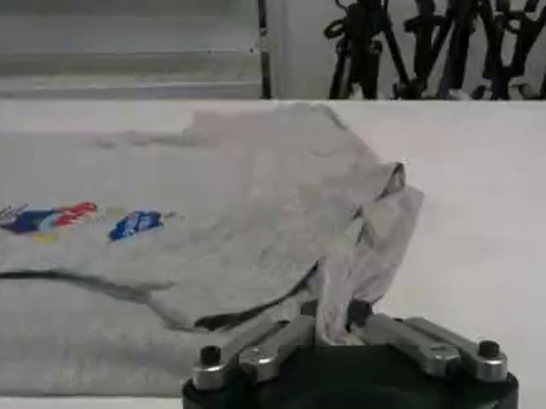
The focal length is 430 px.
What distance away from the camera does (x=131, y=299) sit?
0.254 metres

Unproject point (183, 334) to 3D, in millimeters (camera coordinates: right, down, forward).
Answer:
(-45, 66, 221)

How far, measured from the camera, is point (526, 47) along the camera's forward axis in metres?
1.149

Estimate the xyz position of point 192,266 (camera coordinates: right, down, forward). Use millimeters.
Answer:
(-49, 39, 270)

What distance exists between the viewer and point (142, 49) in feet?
4.365

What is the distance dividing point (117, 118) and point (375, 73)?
0.628 m

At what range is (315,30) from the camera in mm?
1355

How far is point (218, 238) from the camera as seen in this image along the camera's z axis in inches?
11.79

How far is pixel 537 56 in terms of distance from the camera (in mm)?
1255

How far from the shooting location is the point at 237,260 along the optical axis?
0.893 feet

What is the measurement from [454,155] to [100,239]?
0.332 meters

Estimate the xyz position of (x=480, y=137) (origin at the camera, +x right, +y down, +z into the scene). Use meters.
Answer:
(0.234, -0.076, 0.455)

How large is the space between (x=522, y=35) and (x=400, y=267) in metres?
1.196

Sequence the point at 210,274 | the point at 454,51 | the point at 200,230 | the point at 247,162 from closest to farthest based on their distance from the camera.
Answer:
the point at 210,274
the point at 200,230
the point at 247,162
the point at 454,51

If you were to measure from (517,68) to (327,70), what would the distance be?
583 millimetres

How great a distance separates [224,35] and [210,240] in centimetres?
113.2

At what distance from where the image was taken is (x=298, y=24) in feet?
4.389

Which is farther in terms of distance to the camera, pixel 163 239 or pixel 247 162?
pixel 247 162

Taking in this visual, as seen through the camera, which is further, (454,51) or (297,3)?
(297,3)

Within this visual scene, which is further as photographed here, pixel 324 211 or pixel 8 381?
pixel 324 211

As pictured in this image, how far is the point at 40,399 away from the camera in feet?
0.682

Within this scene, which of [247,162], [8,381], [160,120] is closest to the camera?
[8,381]

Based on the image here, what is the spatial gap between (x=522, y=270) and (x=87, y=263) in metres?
0.278
